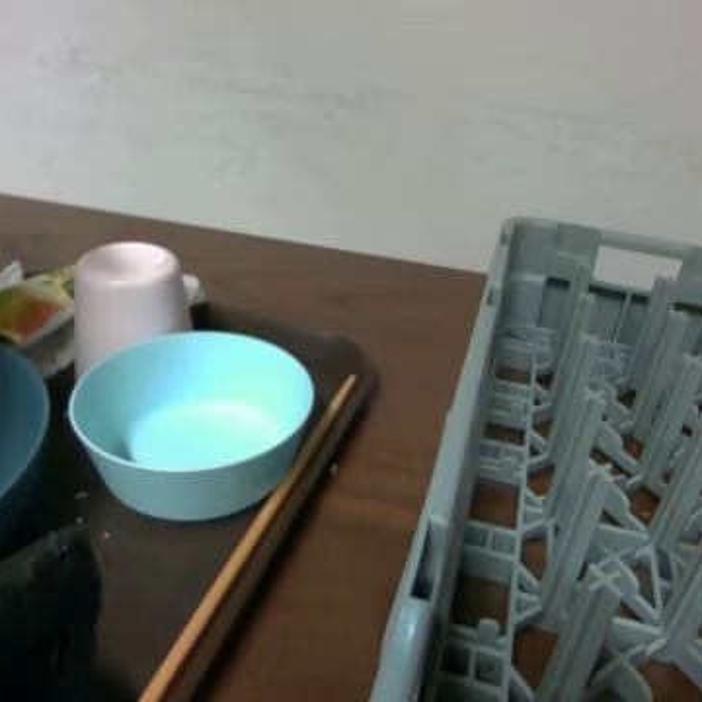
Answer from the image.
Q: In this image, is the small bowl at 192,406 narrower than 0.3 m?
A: yes
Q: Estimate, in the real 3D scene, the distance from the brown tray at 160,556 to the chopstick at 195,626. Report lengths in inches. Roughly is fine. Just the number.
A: 2
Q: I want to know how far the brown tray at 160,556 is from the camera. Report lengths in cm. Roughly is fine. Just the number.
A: 29
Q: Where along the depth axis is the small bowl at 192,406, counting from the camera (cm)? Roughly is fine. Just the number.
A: 37
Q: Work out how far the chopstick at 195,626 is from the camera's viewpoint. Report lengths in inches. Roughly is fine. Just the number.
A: 10
